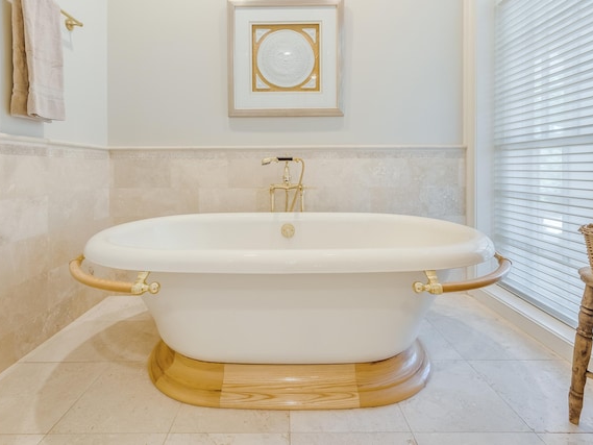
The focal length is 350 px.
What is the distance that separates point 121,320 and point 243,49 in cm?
173

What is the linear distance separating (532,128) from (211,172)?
178 cm

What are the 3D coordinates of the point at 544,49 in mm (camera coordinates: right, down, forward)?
(1199, -838, 1738)

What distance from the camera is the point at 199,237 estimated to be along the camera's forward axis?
1.86m

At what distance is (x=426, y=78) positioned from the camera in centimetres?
222

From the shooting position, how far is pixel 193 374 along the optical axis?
1.22m

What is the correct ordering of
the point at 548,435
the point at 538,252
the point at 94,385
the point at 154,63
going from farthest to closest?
the point at 154,63 → the point at 538,252 → the point at 94,385 → the point at 548,435

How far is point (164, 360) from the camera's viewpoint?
4.32 ft

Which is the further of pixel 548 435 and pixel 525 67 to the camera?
pixel 525 67

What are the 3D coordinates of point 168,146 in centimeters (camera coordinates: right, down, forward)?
(-81, -48, 218)

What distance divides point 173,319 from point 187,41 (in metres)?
1.77

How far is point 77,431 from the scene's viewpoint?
40.7 inches

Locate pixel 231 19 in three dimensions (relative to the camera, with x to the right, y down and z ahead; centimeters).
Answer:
(-40, -124, 212)

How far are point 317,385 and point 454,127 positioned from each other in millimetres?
1819

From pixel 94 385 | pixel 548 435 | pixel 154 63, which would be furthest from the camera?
pixel 154 63

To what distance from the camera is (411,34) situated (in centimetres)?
220

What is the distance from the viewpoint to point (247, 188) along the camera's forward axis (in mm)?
2192

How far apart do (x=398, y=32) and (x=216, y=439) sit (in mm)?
2329

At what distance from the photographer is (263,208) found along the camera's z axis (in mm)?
2217

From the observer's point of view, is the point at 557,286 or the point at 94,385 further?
the point at 557,286

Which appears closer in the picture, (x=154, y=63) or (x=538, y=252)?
(x=538, y=252)

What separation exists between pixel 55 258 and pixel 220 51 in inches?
59.3

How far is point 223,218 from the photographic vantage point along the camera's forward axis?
1891mm
